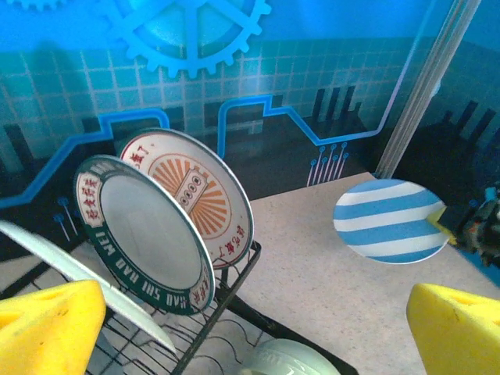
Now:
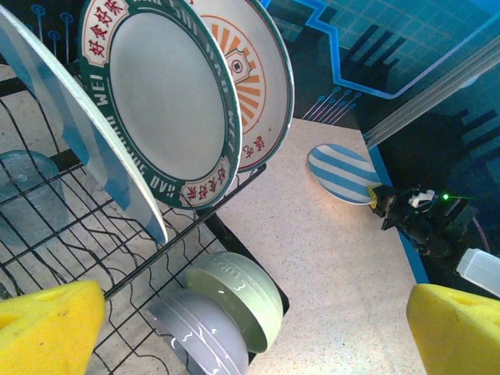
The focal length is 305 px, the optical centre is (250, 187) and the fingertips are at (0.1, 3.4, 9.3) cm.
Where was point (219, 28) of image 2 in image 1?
[172, 160]
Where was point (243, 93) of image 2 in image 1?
[210, 198]
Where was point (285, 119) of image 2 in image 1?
[244, 203]
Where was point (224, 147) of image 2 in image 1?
[198, 249]
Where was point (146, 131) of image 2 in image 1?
[149, 261]
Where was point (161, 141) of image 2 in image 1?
[161, 264]
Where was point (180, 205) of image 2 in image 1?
[192, 312]
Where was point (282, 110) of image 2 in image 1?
[240, 198]
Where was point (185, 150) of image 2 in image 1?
[178, 263]
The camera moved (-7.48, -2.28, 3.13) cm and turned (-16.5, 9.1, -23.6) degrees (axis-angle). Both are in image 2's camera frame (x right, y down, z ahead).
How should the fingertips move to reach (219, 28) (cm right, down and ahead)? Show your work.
In image 1: (172, 160)
Lens distortion: small
With the camera's turn undone = (172, 160) rotated by (16.5, -9.1, 23.6) degrees = (149, 19)
Shift in x = 149 - 219 = -70 px
Pixels from centre = 149 - 250 = -101 px
Depth = (focal length * move right - pixels from centre * move ahead) / shift = (305 * (-7.48) - (-101) * 3.13) / (-70) = (-2281.4 - (-316.13)) / (-70) = -1965.27 / (-70) = 28.1 cm
Right of the camera = (x - centre x) * depth / focal length = (219 - 250) * 28.1 / 305 = -2.9 cm
Down from the camera = (y - centre y) * depth / focal length = (28 - 187) * 28.1 / 305 = -14.6 cm
Offset = (right, down, depth) - fingertips = (-2.9, -14.6, 28.1) - (0.1, 3.4, 9.3) = (-3.0, -18.0, 18.8) cm
Would the fingertips close on that exact spot? no
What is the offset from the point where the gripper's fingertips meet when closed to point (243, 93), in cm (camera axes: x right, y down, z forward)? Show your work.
In image 1: (210, 198)
Lens distortion: small
With the camera's turn undone = (210, 198) rotated by (16.5, -9.1, 23.6) degrees = (175, 81)
Shift in x = 175 - 243 = -68 px
Pixels from centre = 175 - 250 = -75 px
Depth = (focal length * move right - pixels from centre * move ahead) / shift = (305 * (-7.48) - (-75) * 3.13) / (-68) = (-2281.4 - (-234.75)) / (-68) = -2046.65 / (-68) = 30.1 cm
Right of the camera = (x - centre x) * depth / focal length = (243 - 250) * 30.1 / 305 = -0.7 cm
Down from the camera = (y - centre y) * depth / focal length = (93 - 187) * 30.1 / 305 = -9.3 cm
Offset = (right, down, depth) - fingertips = (-0.7, -9.3, 30.1) - (0.1, 3.4, 9.3) = (-0.8, -12.7, 20.8) cm
Would the fingertips close on that exact spot? no
